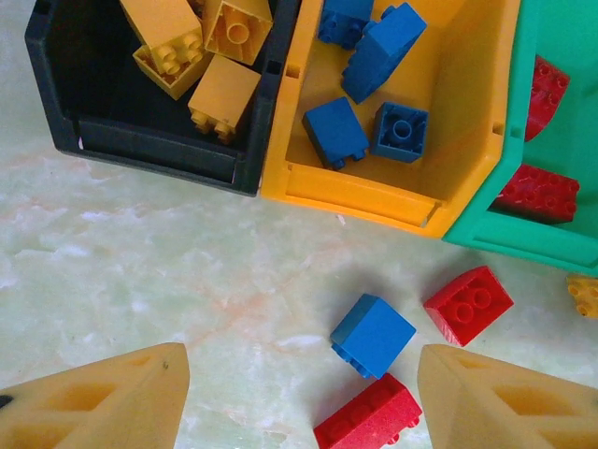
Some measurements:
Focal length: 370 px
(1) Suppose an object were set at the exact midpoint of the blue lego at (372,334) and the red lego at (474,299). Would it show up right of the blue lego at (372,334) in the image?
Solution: Yes
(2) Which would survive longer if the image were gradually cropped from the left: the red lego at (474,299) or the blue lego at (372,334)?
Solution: The red lego
